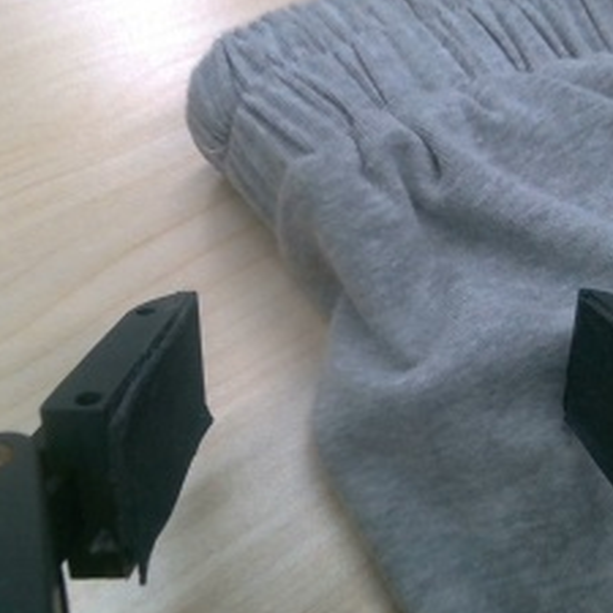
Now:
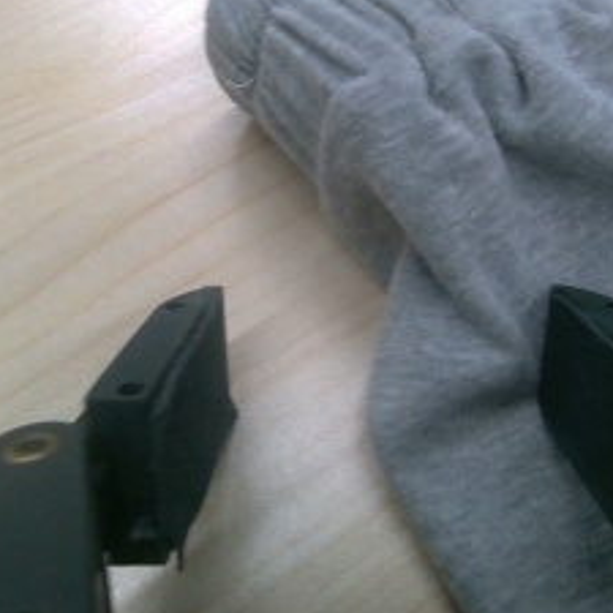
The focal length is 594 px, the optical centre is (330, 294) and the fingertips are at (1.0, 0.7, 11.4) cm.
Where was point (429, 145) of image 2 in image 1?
[358, 208]
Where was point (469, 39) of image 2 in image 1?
[394, 130]
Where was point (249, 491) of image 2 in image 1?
[215, 487]
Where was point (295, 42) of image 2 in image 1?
[260, 123]
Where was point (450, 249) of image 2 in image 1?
[370, 290]
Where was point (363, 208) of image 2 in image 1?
[312, 255]
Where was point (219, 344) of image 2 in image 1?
[191, 349]
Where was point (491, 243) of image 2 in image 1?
[407, 288]
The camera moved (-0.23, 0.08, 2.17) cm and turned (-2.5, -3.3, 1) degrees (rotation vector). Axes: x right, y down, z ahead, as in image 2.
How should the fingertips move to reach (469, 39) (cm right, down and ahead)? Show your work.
Match in image 1: (394, 130)
Lens distortion: small
Corrected for the turn = (394, 130) rotated by (2.5, 3.3, -1) degrees = (427, 99)
Shift in y = 99 - 39 = 60 px
Pixels from centre = 99 - 294 = -195 px
Depth = (focal length · move down - pixels from centre · move ahead) / shift = (594 · 0.08 - (-195) · 2.17) / 60 = (47.52 - (-423.15)) / 60 = 470.67 / 60 = 7.8 cm
Right of the camera = (x - centre x) · depth / focal length = (469 - 330) · 7.8 / 594 = 1.8 cm
Down from the camera = (y - centre y) · depth / focal length = (39 - 294) · 7.8 / 594 = -3.3 cm
Offset = (right, down, depth) - fingertips = (1.8, -3.3, 7.8) - (1.0, 0.7, 11.4) = (0.8, -4.0, -3.6) cm
If I closed now, would that point be between the fingertips? no
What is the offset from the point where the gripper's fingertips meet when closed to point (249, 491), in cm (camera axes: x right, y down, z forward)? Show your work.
Match in image 1: (215, 487)
Lens distortion: small
Corrected for the turn = (215, 487) rotated by (2.5, 3.3, -1) degrees = (254, 459)
Shift in y = 459 - 491 = -32 px
Pixels from centre = 459 - 294 = 165 px
Depth = (focal length · move down - pixels from centre · move ahead) / shift = (594 · 0.08 - 165 · 2.17) / (-32) = (47.52 - 358.05) / (-32) = -310.53 / (-32) = 9.7 cm
Right of the camera = (x - centre x) · depth / focal length = (249 - 330) · 9.7 / 594 = -1.3 cm
Down from the camera = (y - centre y) · depth / focal length = (491 - 294) · 9.7 / 594 = 3.2 cm
Offset = (right, down, depth) - fingertips = (-1.3, 3.2, 9.7) - (1.0, 0.7, 11.4) = (-2.3, 2.5, -1.7) cm
If I closed now, would that point be between the fingertips? no
